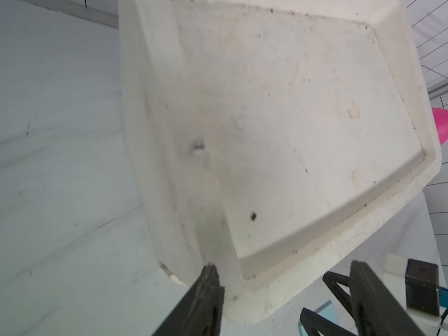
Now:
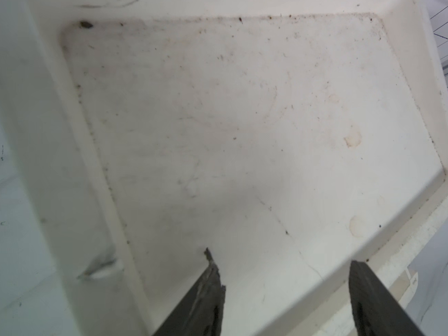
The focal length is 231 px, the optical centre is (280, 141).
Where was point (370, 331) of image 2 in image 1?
on the gripper
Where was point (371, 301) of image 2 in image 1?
on the gripper
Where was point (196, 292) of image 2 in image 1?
on the gripper
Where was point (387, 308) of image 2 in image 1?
on the gripper
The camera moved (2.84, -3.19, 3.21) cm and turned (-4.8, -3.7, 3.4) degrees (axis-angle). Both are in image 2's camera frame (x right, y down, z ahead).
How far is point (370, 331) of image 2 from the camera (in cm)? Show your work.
In image 1: it moves with the camera, so can't triangulate
Depth by eye: about 7.6 cm
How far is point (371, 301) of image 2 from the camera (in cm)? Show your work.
In image 1: it moves with the camera, so can't triangulate
Depth by eye: about 7.2 cm
